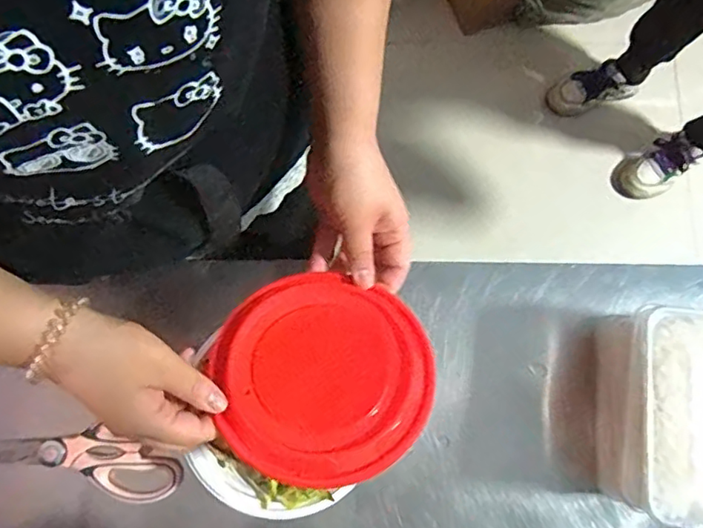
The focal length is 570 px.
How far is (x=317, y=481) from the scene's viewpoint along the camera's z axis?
383 millimetres

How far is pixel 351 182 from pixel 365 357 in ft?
0.445

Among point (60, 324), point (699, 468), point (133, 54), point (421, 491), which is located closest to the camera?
point (133, 54)

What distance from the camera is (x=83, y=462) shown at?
520 millimetres

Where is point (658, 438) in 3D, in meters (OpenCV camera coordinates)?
(0.233, 0.132, 0.431)

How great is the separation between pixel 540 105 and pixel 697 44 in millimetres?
463

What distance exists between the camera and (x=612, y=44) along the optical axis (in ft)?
4.629

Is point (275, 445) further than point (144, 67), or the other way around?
point (275, 445)

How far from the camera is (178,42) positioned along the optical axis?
23.0 cm

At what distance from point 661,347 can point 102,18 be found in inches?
17.32

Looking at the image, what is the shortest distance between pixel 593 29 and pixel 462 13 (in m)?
0.334

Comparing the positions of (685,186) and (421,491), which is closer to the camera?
(421,491)

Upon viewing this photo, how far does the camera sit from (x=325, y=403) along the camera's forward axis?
415mm

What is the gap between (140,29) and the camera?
21.6 centimetres

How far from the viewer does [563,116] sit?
149.3 centimetres

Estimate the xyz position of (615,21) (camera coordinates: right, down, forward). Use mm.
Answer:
(651, -598, 1407)

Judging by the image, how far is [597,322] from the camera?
0.545 meters

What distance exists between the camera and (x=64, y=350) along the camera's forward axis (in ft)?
1.172

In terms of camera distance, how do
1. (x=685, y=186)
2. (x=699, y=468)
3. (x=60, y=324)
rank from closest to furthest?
(x=60, y=324) → (x=699, y=468) → (x=685, y=186)

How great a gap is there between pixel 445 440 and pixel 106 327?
323 millimetres

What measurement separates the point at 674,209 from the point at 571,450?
1.029m

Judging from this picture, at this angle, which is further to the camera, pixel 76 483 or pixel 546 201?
pixel 546 201

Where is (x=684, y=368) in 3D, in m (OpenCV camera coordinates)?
(0.259, 0.081, 0.444)
